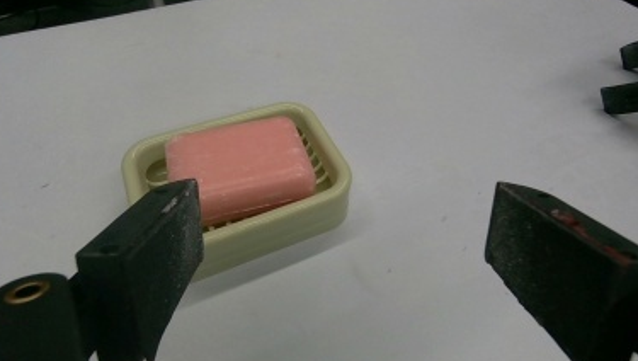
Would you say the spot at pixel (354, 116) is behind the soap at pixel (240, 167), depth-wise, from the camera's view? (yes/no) Yes
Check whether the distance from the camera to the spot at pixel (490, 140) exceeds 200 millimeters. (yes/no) Yes
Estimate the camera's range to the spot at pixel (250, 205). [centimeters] 19.6 centimeters
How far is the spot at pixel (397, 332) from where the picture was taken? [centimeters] 19.5 centimeters
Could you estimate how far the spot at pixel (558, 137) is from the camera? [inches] 11.7 inches
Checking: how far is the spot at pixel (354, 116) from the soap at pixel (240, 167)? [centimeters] 12.7 centimeters
